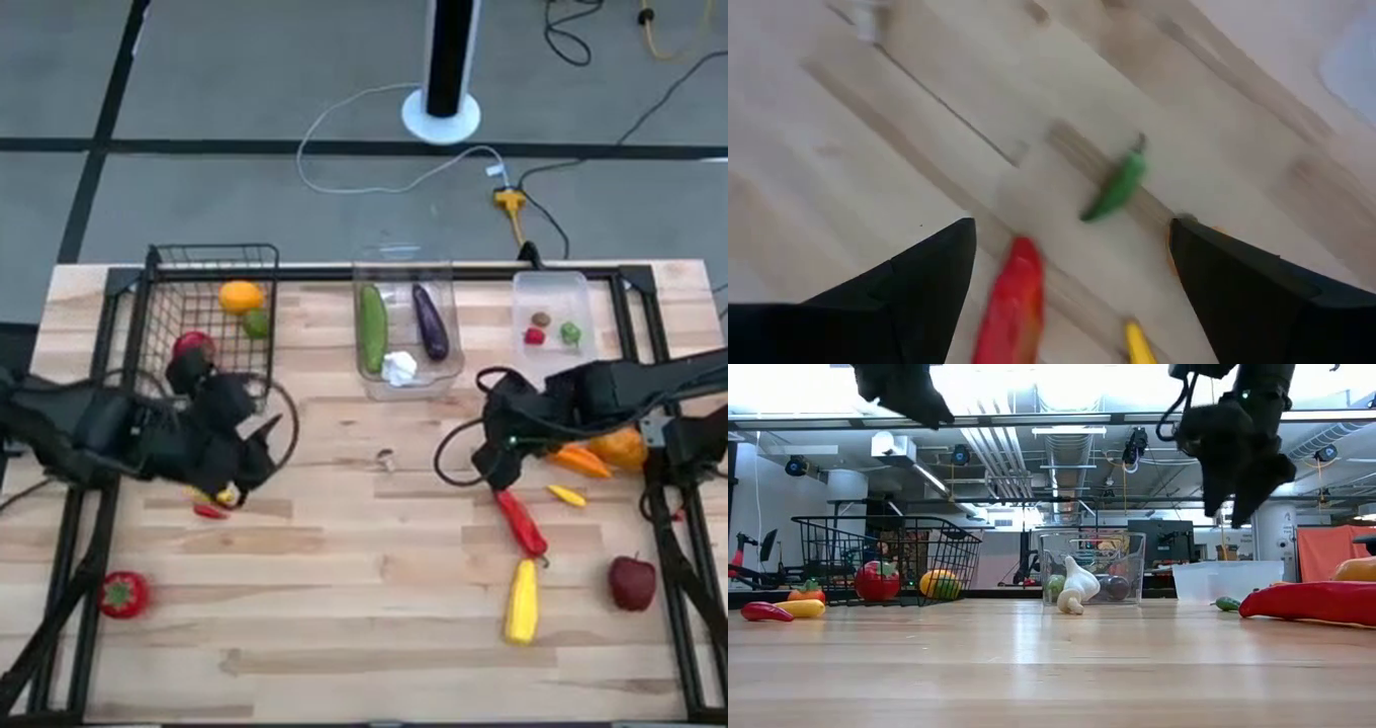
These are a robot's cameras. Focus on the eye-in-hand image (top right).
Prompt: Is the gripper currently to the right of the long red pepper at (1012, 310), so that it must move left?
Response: yes

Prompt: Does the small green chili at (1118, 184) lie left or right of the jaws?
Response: The small green chili at (1118, 184)? right.

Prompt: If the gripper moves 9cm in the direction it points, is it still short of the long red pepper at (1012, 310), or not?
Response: no

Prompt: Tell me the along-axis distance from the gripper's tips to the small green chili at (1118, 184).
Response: 0.088m.

